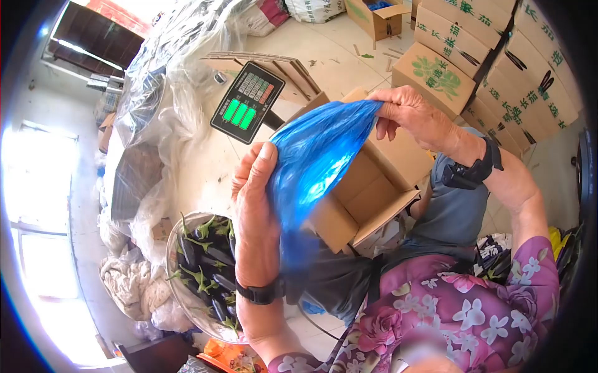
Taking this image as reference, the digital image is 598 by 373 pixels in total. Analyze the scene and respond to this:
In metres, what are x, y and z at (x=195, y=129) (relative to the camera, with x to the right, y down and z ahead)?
(-0.647, -0.290, 1.036)

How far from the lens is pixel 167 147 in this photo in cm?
106.2

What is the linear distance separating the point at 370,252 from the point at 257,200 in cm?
60.5

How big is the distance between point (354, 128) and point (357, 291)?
0.355 metres

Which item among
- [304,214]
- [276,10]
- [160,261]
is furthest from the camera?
[160,261]

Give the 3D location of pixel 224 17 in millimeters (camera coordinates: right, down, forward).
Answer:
(-471, -989, 807)

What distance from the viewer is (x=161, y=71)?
0.992 metres

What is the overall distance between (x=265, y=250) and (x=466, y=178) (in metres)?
0.314

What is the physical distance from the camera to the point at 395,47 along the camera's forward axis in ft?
2.413

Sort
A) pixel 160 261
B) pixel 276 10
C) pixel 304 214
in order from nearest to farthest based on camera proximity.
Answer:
pixel 304 214, pixel 276 10, pixel 160 261

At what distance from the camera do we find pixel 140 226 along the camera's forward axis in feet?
2.907

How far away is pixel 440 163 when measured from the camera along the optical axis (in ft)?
1.032

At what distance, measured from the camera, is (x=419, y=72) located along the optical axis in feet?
1.674

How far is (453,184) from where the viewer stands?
0.231 m

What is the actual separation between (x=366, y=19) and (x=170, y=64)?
4.118 feet

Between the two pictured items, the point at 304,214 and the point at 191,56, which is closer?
the point at 304,214

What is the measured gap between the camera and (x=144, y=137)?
40.77 inches

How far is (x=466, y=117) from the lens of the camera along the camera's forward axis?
1.816ft

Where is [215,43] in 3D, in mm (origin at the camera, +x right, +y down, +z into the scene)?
(-543, -849, 919)

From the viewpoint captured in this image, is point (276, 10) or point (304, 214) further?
point (276, 10)

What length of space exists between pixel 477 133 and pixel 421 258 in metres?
0.294

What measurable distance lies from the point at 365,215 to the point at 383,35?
906 millimetres
